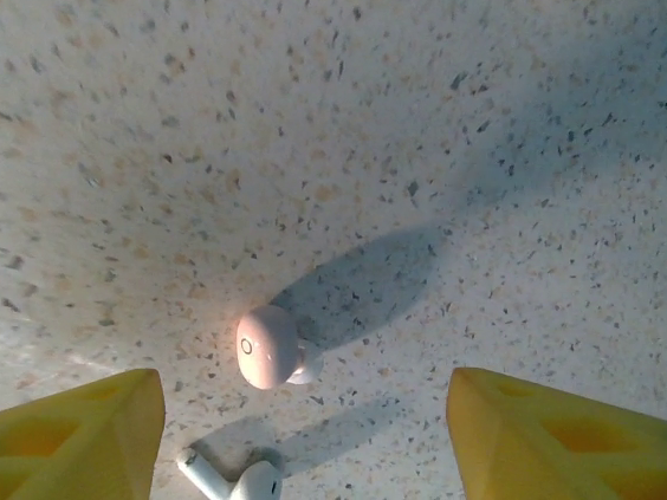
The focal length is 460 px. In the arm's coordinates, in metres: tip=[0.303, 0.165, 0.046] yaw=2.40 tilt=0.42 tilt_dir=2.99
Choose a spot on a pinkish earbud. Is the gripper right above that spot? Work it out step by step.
Pinkish earbud: pixel (270, 346)
Going straight down, the gripper lands at: (275, 347)
Gap right in the picture ≈ -0.001 m
Gap up in the picture ≈ 0.000 m
Picture right, in the arm's axes = (cos(yaw), sin(yaw)) = (cos(2.40), sin(2.40)) = (-0.737, 0.675)
Picture up, in the arm's axes = (-sin(yaw), cos(yaw)) = (-0.675, -0.737)
Move = gap right · picture right + gap up · picture up = -0.001 · (-0.737, 0.675) + 0.000 · (-0.675, -0.737) = (0.001, -0.001) m
Goal = tip + move = (0.303, 0.165) + (0.001, -0.001) = (0.304, 0.164) m
Distance to move = √(0.001² + (-0.001)²) = 0.001 m
Lined up (within 0.02 m)? 0.001 < 0.02, so yes
